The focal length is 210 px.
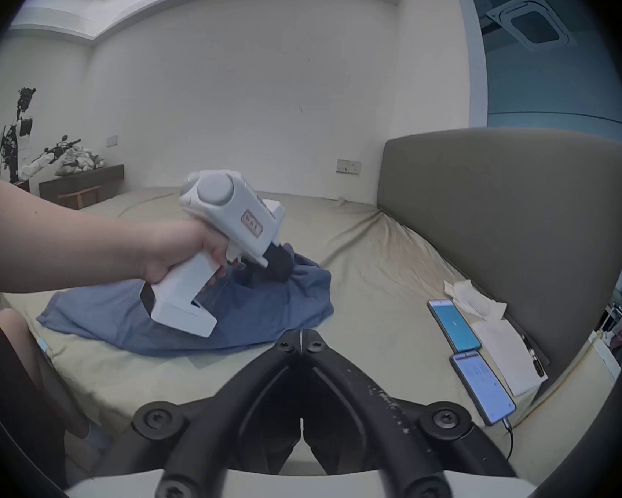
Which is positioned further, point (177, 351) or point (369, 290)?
point (369, 290)

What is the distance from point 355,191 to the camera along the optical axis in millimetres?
1500

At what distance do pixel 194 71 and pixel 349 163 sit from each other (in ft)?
4.75

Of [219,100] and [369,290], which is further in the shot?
[219,100]

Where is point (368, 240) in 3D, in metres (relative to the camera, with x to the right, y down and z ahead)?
(0.221, -0.032, 0.786)

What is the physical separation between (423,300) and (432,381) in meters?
0.23

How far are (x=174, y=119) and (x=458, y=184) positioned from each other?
6.188 feet

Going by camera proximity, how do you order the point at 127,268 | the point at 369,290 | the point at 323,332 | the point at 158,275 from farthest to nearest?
the point at 369,290
the point at 323,332
the point at 158,275
the point at 127,268

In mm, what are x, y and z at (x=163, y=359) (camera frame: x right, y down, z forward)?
(-221, 170, 234)

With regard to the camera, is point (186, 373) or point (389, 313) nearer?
point (186, 373)

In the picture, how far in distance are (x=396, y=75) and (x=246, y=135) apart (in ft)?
4.02

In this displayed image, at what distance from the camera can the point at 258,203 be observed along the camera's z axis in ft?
0.77

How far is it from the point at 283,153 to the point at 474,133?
1199 millimetres

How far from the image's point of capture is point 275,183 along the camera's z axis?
1.46 m

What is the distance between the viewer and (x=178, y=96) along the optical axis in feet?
3.65

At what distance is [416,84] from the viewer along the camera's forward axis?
1131 millimetres

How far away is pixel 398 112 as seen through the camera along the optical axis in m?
1.24

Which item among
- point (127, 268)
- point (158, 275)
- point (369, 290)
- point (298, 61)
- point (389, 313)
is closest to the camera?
point (127, 268)

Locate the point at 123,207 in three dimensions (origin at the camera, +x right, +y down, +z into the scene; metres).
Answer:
(-1.086, -0.231, 0.863)

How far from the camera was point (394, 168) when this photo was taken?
115.9 cm

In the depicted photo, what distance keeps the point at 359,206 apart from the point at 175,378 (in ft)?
4.51

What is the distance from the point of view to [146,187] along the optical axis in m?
1.37

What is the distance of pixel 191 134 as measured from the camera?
1.26 metres
